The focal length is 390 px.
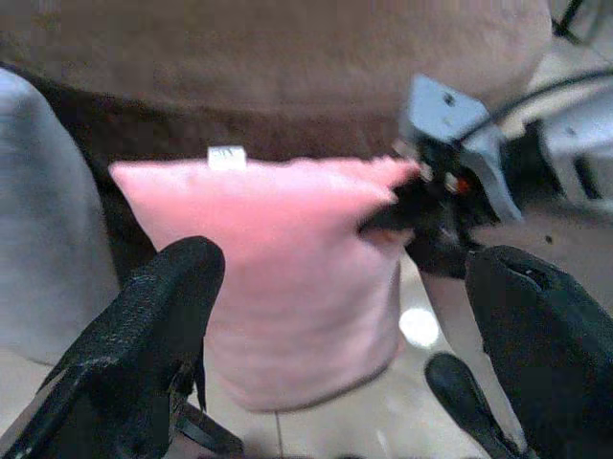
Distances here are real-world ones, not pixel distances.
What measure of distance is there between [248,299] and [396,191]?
17.6 centimetres

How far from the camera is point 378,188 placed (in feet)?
1.01

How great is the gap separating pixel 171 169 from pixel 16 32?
8.23 inches

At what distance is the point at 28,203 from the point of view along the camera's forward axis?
1.095 ft

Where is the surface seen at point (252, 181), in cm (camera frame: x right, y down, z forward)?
(-4.8, -3.8, 31.1)

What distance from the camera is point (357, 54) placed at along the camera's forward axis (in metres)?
0.34

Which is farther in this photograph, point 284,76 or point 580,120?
point 284,76

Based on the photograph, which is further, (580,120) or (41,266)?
(41,266)

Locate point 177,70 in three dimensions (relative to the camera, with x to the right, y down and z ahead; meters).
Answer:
(-0.116, -0.138, 0.335)

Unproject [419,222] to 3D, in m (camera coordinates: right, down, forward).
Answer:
(0.085, -0.005, 0.308)

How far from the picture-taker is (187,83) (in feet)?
1.11

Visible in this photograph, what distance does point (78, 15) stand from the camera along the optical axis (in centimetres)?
33.8

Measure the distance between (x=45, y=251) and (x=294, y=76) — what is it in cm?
29.0

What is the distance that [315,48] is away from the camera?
0.34 metres

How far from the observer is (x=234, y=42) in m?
0.33

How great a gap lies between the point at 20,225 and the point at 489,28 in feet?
1.59

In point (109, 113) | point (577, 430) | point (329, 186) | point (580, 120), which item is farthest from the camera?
point (109, 113)

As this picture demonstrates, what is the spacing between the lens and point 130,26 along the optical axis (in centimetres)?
33.4

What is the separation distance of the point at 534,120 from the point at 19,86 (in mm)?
353

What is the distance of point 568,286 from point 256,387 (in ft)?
1.61

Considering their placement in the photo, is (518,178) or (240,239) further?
(240,239)

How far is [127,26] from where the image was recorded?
33.4cm

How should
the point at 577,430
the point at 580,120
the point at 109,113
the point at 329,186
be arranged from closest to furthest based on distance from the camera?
the point at 577,430, the point at 580,120, the point at 329,186, the point at 109,113
